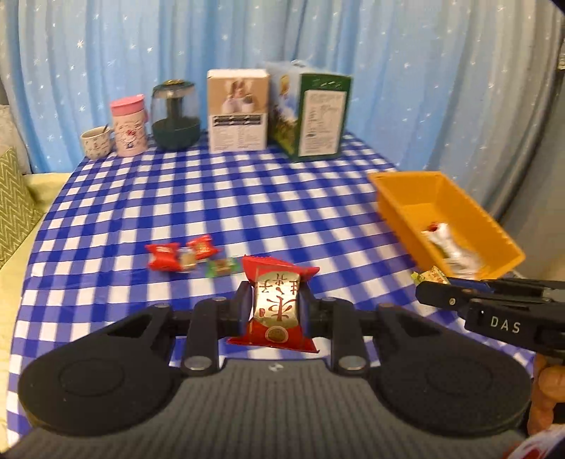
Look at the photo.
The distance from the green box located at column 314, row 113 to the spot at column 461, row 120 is 73.9 cm.
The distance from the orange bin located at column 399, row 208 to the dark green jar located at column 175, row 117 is 52.2 cm.
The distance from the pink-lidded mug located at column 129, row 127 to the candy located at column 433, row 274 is 64.3 cm.
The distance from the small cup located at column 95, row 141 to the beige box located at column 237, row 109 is 36.1 cm.
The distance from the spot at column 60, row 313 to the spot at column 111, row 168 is 37.5 cm.
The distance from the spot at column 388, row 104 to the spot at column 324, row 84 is 47.7 cm.
